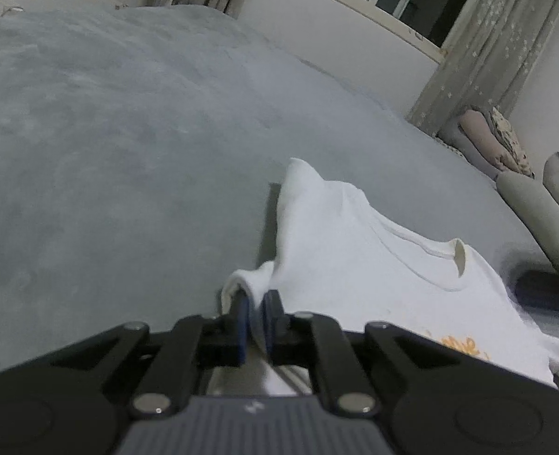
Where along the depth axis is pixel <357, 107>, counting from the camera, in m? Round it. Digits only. 0.86
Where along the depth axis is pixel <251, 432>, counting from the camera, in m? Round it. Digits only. 0.05
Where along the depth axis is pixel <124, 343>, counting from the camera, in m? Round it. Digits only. 0.08
